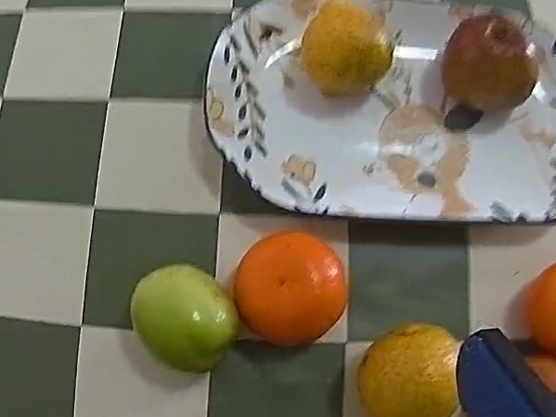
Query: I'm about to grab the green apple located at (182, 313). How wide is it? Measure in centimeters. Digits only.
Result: 5.6
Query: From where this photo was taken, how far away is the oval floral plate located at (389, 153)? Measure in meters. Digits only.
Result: 0.349
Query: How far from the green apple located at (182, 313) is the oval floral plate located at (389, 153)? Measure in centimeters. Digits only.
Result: 16.5
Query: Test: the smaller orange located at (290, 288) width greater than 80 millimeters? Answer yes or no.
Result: No.
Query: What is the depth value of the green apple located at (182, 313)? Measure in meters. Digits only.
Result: 0.281
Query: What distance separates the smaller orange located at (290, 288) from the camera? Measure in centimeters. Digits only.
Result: 28.5
